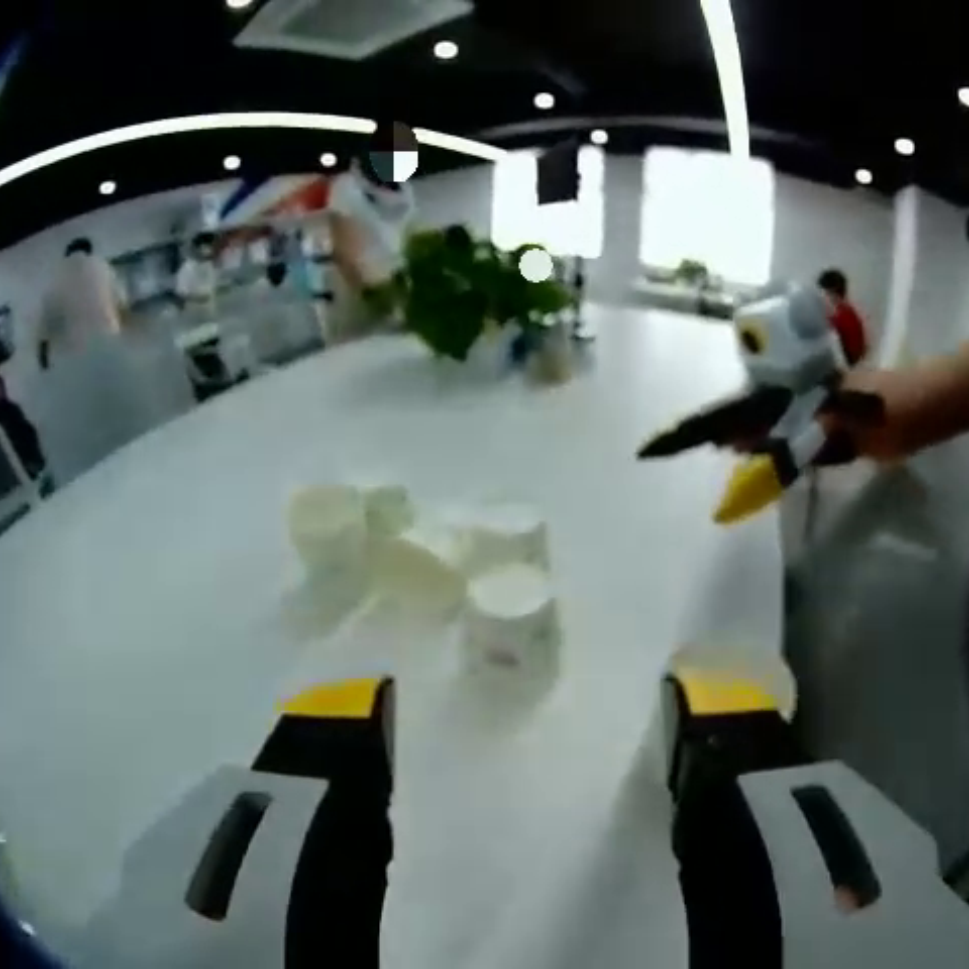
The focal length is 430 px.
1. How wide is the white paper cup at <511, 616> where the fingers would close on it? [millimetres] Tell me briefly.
Roughly 57 millimeters.
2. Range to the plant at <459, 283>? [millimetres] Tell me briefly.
655 millimeters, roughly.
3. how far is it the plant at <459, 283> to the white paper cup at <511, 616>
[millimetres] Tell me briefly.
Roughly 606 millimeters.
